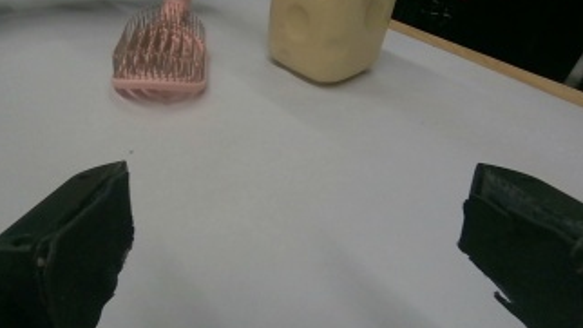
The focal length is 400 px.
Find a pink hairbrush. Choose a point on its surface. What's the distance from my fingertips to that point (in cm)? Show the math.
Where the fingertips would meet: at (287, 183), depth ≈ 11.2 cm
Pink hairbrush: at (160, 53), depth ≈ 30.4 cm
Ahead = object depth - fingertip depth = 30.4 - 11.2 = 19.2 cm
Right of the fingertips ≈ -8.3 cm
Down from the fingertips ≈ -9.0 cm
Total distance = sqrt(ahead^2 + right^2 + down^2) = sqrt(19.2^2 + (-8.3)^2 + (-9.0)^2) = 22.8 cm
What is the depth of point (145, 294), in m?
0.169
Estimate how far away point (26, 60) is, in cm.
32.7
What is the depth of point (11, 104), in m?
0.274
